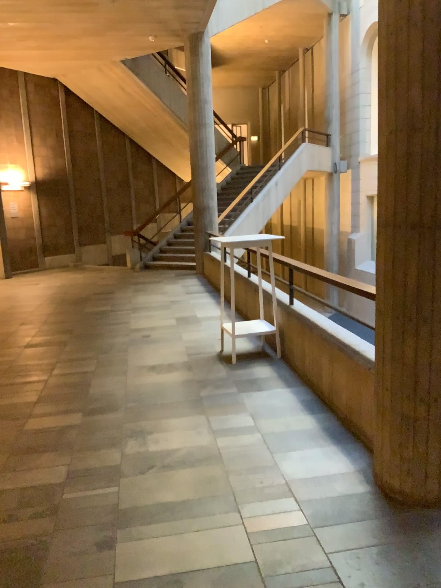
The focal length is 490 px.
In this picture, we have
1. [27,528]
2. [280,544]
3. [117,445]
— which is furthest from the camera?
[117,445]

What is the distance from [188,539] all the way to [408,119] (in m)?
2.13

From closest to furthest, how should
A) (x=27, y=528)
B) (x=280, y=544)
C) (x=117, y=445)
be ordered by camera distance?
1. (x=280, y=544)
2. (x=27, y=528)
3. (x=117, y=445)

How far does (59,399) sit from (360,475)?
94.6 inches

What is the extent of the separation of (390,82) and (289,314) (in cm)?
268

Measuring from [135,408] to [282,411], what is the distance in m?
1.10

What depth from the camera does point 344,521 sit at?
2.33m

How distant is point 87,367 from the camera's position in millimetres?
4676

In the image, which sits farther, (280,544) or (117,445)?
(117,445)

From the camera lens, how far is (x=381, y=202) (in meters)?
2.31

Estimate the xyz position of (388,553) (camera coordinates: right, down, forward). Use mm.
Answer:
(727, 1146, 2117)

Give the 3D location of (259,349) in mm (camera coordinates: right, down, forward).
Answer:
(394, 607, 4840)

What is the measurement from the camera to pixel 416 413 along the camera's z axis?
2355 millimetres

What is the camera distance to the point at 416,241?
223 cm

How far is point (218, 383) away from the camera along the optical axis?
4.14 metres

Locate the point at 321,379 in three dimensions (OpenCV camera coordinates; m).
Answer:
(0.79, 0.71, 3.81)

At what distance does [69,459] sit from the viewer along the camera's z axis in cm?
299

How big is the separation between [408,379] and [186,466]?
1356 millimetres

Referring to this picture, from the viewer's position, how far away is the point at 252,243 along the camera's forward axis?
4.70 meters

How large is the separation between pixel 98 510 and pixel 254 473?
0.86 meters

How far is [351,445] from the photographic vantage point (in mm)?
3025
